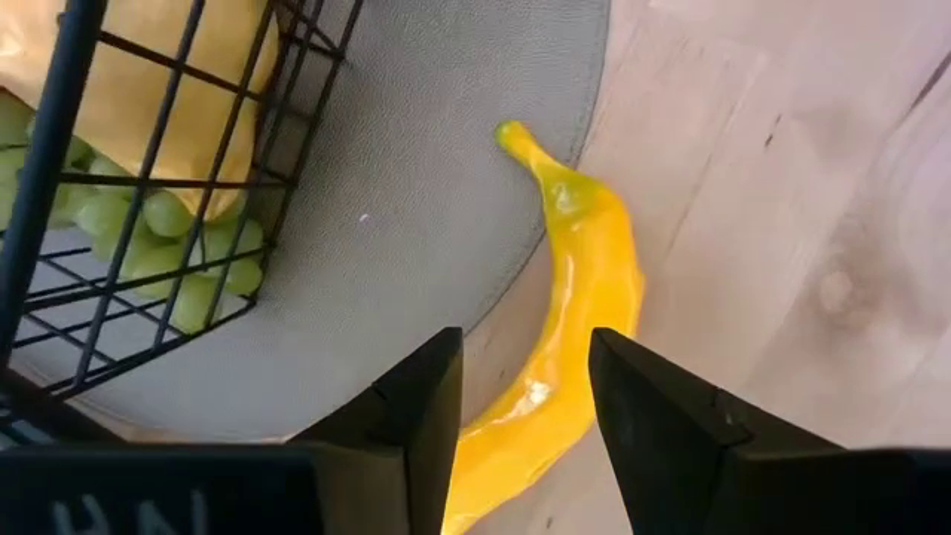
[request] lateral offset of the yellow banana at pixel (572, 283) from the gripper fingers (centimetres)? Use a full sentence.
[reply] The lateral shift required before the jaws line up with the yellow banana at pixel (572, 283) is 2.1 cm right.
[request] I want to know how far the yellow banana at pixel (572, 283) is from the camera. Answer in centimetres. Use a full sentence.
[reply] In this image, the depth of the yellow banana at pixel (572, 283) is roughly 16.2 cm.
